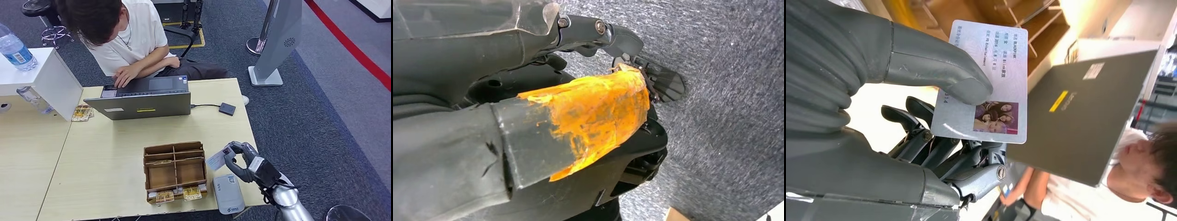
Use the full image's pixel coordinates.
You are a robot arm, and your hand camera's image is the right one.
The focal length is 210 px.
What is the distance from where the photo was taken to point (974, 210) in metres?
0.531

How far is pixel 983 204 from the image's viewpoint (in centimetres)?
54.4

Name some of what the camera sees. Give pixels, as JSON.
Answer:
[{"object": "card", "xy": [1005, 83]}]

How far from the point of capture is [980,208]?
0.541 meters
